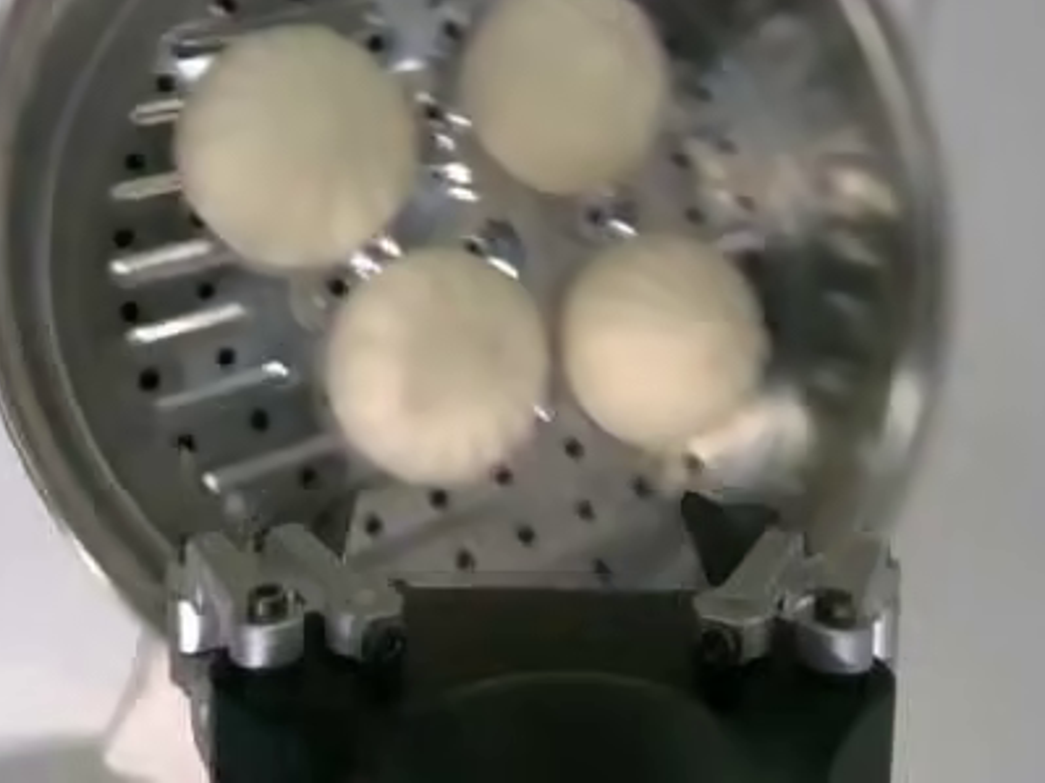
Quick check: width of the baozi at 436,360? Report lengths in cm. about 7.0cm
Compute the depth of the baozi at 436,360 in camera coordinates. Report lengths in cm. about 26.1cm
